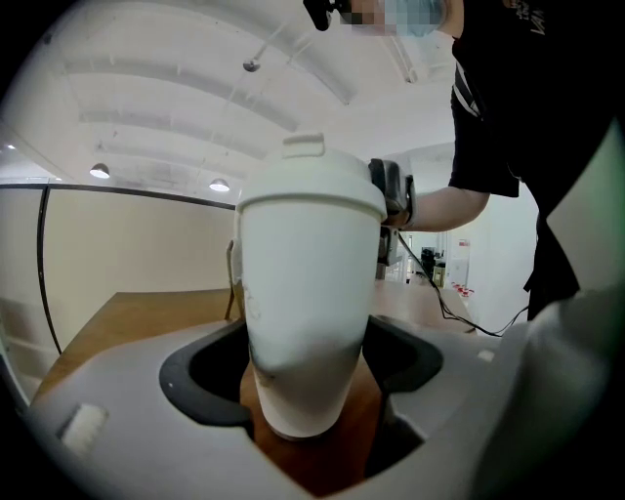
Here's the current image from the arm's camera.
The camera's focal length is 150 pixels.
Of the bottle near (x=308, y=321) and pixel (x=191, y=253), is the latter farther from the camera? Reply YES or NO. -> YES
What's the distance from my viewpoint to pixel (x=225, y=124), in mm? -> 2549 mm
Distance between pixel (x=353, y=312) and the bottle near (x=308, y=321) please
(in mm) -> 22 mm
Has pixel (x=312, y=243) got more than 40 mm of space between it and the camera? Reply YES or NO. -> YES
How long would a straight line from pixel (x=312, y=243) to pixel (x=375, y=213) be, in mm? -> 33 mm
